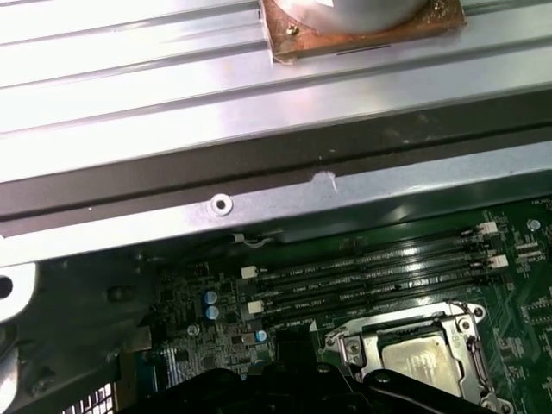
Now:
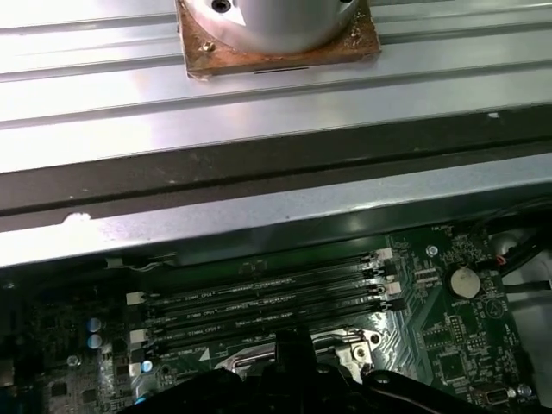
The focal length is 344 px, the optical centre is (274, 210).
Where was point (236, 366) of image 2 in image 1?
[344, 337]
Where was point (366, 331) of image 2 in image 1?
[469, 304]
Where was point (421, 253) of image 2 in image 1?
[522, 227]
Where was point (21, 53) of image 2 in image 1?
[117, 48]
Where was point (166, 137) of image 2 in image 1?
[256, 121]
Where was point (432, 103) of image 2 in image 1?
[523, 74]
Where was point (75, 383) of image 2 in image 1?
[195, 350]
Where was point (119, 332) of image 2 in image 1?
[231, 305]
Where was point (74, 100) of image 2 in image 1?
[168, 90]
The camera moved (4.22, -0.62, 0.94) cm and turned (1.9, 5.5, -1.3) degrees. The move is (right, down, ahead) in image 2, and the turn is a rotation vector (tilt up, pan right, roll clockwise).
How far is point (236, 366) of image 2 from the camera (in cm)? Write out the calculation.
Match in image 1: (344, 337)
Lens distortion: small
With the camera's turn undone = (344, 337) rotated by (-1.9, -5.5, 1.3) degrees = (308, 349)
Shift in x = 308 - 236 = 72 px
Pixels from centre = 308 - 274 = 34 px
Depth = (focal length * move right - pixels from centre * move ahead) / shift = (344 * 4.22 - 34 * 0.94) / 72 = (1451.68 - 31.96) / 72 = 1419.72 / 72 = 19.7 cm
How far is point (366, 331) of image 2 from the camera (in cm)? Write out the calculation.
Match in image 1: (469, 304)
Lens distortion: small
With the camera's turn undone = (469, 304) rotated by (-1.9, -5.5, 1.3) degrees = (427, 315)
Shift in x = 427 - 366 = 61 px
Pixels from centre = 427 - 274 = 153 px
Depth = (focal length * move right - pixels from centre * move ahead) / shift = (344 * 4.22 - 153 * 0.94) / 61 = (1451.68 - 143.82) / 61 = 1307.86 / 61 = 21.4 cm
